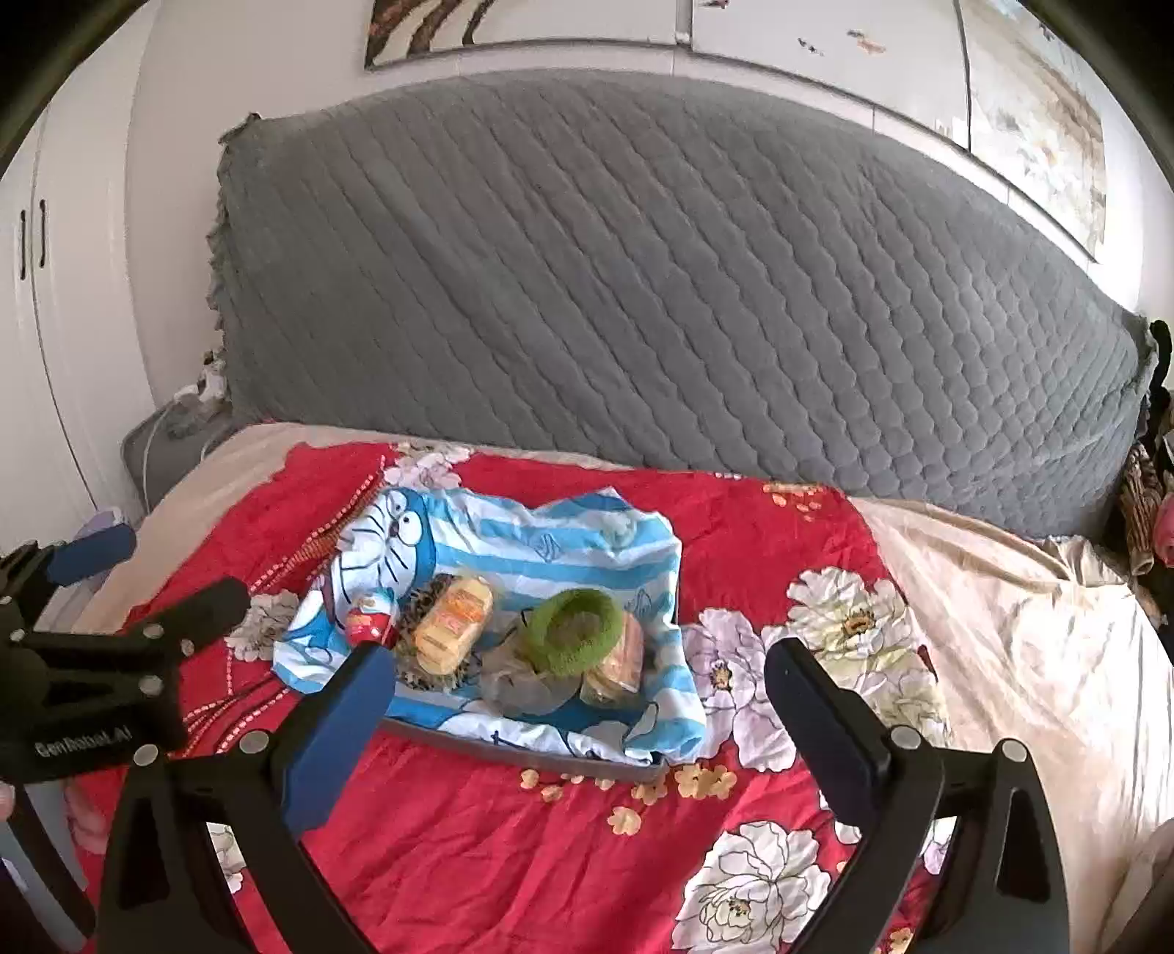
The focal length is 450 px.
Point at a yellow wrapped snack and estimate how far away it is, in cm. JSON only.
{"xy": [452, 624], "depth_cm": 32.1}
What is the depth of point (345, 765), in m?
0.08
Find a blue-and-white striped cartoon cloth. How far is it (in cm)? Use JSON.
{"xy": [558, 544], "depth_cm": 42.2}
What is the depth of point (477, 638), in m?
0.33
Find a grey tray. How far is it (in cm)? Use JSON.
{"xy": [514, 756], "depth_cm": 27.2}
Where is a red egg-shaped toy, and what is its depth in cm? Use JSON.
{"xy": [367, 624], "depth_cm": 32.3}
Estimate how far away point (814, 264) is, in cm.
48.1
